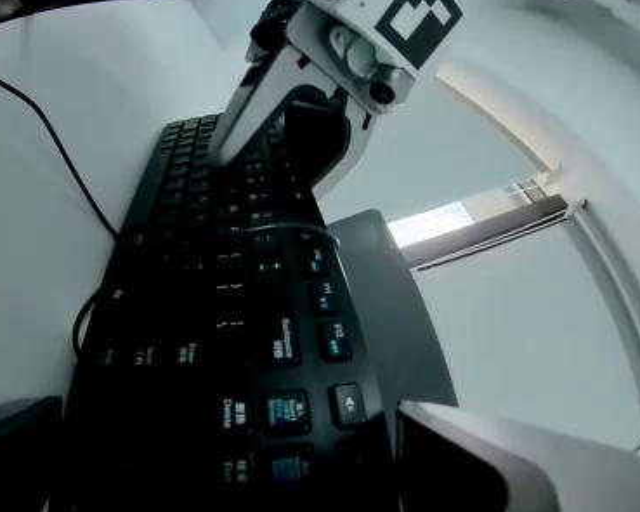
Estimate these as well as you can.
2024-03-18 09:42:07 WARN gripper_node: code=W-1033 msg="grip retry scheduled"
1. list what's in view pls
A keyboard, a cable, robot gripper parts, a black-and-white marker tag, a dark grey panel and pale walls.
2. Which one is more distant from the lens: the keyboard at (233,358) or the spot at (432,252)?
The spot at (432,252)
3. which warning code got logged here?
The logged warning code is W-1033.
4. What's the distance from my viewpoint to the spot at (243,219)?
138 mm
5. Give the depth of the spot at (16,224) relative to the camera.
62 mm
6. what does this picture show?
A wrist camera view of a pale workspace, with a robot gripper reaching over a black computer keyboard.
7. How far off is the spot at (179,111) from whoever took this picture?
273 mm
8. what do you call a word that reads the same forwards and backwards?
A palindrome
